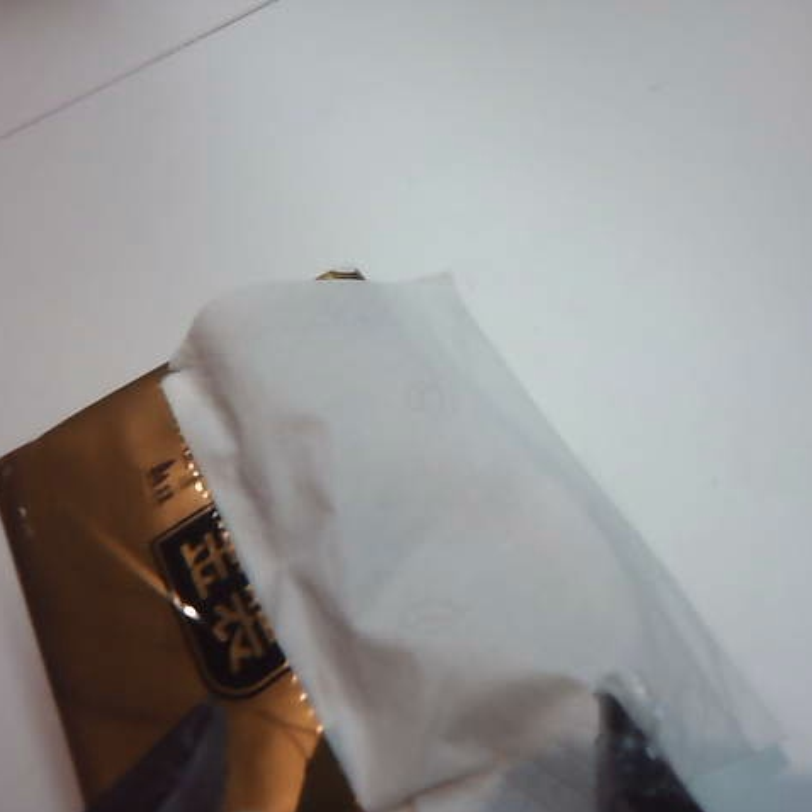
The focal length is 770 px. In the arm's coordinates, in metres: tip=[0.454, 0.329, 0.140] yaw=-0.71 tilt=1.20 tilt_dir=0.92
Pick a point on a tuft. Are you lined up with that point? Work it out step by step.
Tuft: at (430, 542)
Where the gripper would land, going straight down: (455, 761)
Offset right in the image: about -0.005 m
Offset up in the image: about 0.034 m
Image right, in the arm's axes = (cos(yaw), sin(yaw)) = (cos(-0.71), sin(-0.71)) = (0.758, -0.652)
Image up, in the arm's axes = (-sin(yaw), cos(yaw)) = (0.652, 0.758)
Move = offset right * image right + offset up * image up = -0.005 * (0.758, -0.652) + 0.034 * (0.652, 0.758) = (0.018, 0.029) m
Goal = tip + move = (0.454, 0.329) + (0.018, 0.029) = (0.472, 0.358) m
Distance to move = sqrt(0.018^2 + 0.029^2) = 0.034 m
Lined up (within 0.02 m)? 0.034 >= 0.02, so no
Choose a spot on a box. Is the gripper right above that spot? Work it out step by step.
Box: at (106, 595)
Where the gripper would land, going straight down: (455, 761)
Offset right in the image: about -0.070 m
Offset up in the image: about 0.029 m
Image right, in the arm's axes = (cos(yaw), sin(yaw)) = (cos(-0.71), sin(-0.71)) = (0.758, -0.652)
Image up, in the arm's axes = (-sin(yaw), cos(yaw)) = (0.652, 0.758)
Move = offset right * image right + offset up * image up = -0.070 * (0.758, -0.652) + 0.029 * (0.652, 0.758) = (-0.034, 0.068) m
Goal = tip + move = (0.454, 0.329) + (-0.034, 0.068) = (0.420, 0.397) m
Distance to move = sqrt((-0.034)^2 + 0.068^2) = 0.076 m
Lined up (within 0.02 m)? 0.076 >= 0.02, so no
